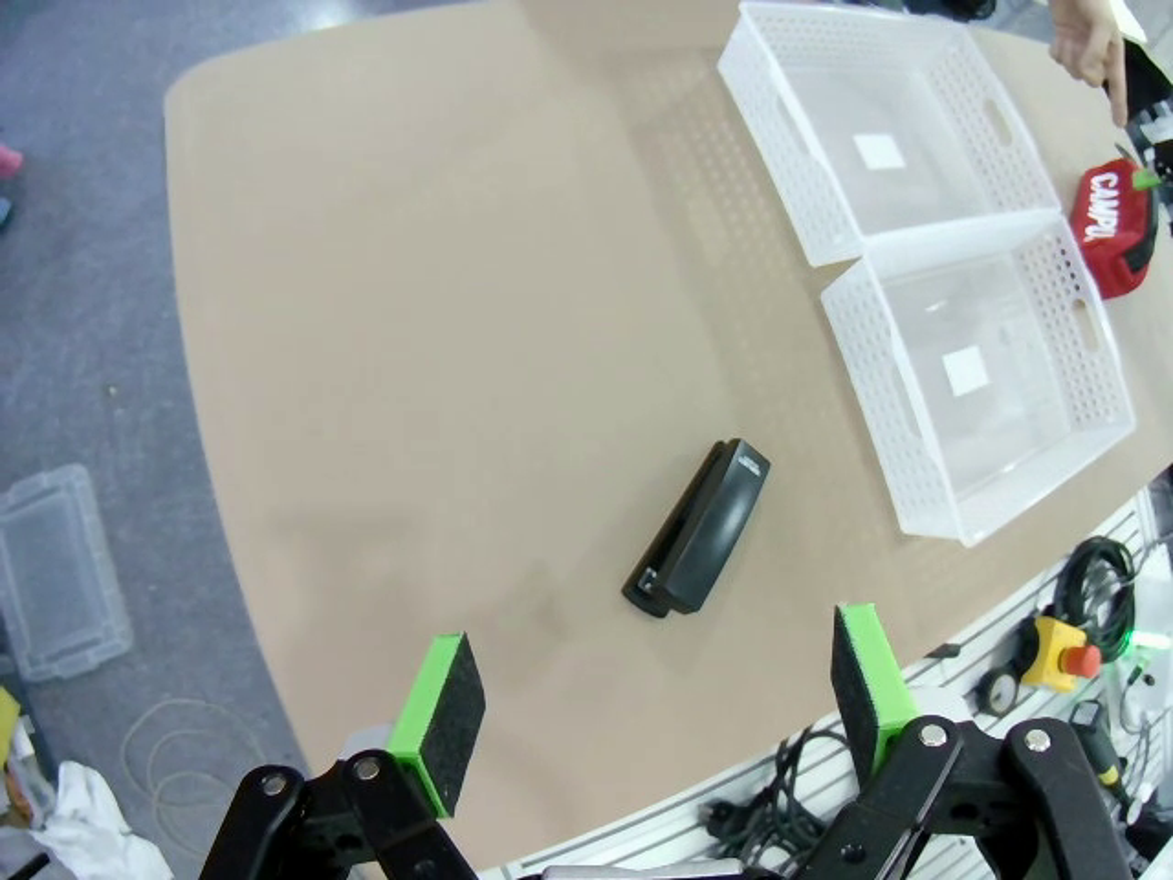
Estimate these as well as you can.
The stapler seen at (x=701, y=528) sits 37.8 cm from the camera.
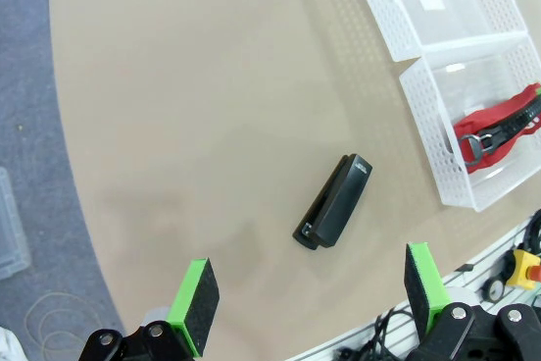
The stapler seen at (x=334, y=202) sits 37.7 cm from the camera.
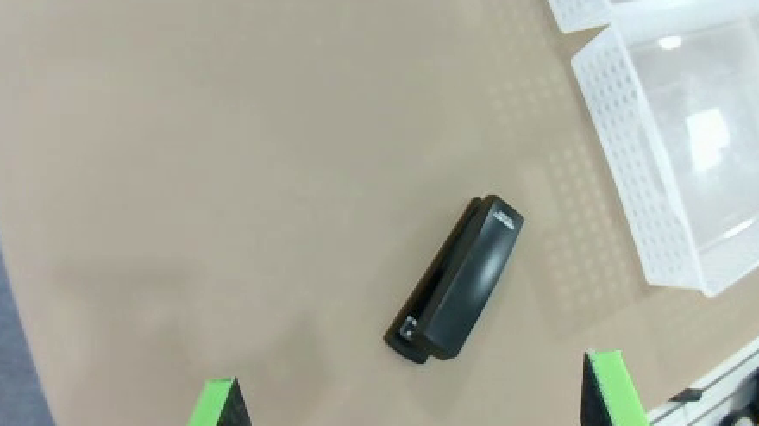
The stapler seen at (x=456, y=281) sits 37.7 cm from the camera.
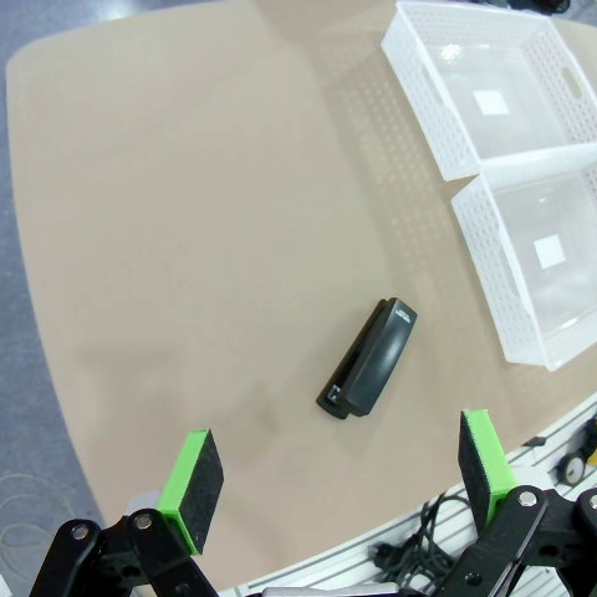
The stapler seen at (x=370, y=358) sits 37.8 cm from the camera.
